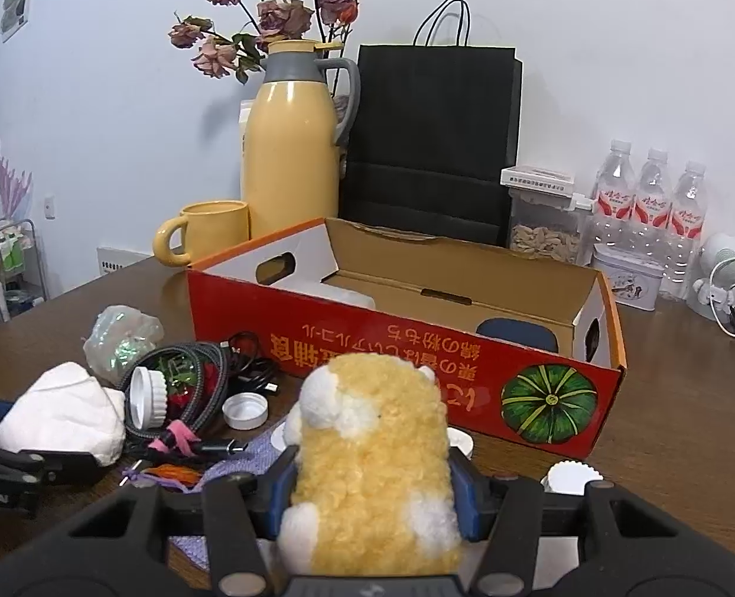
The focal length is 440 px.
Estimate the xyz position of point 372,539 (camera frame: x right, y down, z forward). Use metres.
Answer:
(0.001, 0.049, 0.081)

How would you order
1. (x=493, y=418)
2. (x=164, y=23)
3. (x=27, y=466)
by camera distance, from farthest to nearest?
(x=164, y=23), (x=493, y=418), (x=27, y=466)

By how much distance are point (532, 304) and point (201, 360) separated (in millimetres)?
344

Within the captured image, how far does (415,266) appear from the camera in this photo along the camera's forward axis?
1.643 feet

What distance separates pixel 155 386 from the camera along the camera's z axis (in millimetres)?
247

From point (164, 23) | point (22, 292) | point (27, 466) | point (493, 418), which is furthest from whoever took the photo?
point (22, 292)

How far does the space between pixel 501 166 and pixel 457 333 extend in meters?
0.407

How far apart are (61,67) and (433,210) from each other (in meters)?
1.432

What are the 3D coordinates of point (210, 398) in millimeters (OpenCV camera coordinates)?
(-96, 59, 251)

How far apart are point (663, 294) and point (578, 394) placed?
0.503 meters

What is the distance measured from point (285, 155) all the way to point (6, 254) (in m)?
1.453

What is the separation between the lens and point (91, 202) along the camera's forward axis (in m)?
1.208

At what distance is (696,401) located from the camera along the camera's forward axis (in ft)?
1.047

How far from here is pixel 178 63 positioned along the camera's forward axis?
2.966 feet

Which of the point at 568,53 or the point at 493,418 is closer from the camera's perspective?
the point at 493,418

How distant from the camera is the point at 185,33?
25.74 inches

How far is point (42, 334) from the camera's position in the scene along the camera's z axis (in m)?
0.375

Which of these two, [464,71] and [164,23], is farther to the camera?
[164,23]

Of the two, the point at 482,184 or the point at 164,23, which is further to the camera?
the point at 164,23

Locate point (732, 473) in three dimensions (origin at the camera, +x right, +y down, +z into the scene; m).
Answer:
(0.278, 0.122, 0.226)

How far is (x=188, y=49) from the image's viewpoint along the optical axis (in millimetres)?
881

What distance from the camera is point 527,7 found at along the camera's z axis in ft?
1.886

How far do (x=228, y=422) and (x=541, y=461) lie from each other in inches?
7.98
